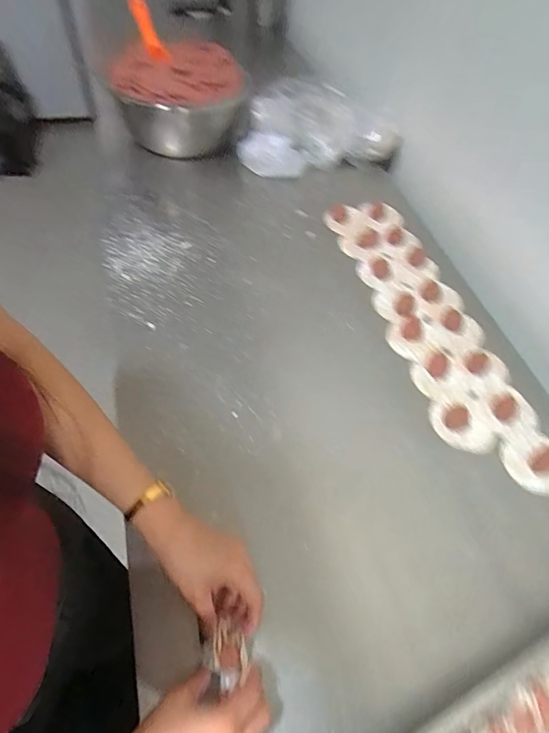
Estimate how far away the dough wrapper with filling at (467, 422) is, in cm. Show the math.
Edges: (431, 425), (491, 425)
Actual size ≈ 8.2 cm
Apparent size = 491 - 431 = 60 px
Focal length ≈ 420 px
Depth = focal length * actual size / apparent size = 420 * 8.2 / 60 = 57.4 cm
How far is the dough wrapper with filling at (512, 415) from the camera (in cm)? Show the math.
Edges: (495, 388), (517, 433)
Actual size ≈ 7.1 cm
Apparent size = sqrt((517 - 495)^2 + (433 - 388)^2) = 50 px
Depth = focal length * actual size / apparent size = 420 * 7.1 / 50 = 59.6 cm
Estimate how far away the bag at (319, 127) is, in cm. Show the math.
Edges: (238, 142), (400, 142)
Actual size ≈ 35.9 cm
Apparent size = 400 - 238 = 162 px
Depth = focal length * actual size / apparent size = 420 * 35.9 / 162 = 93.1 cm
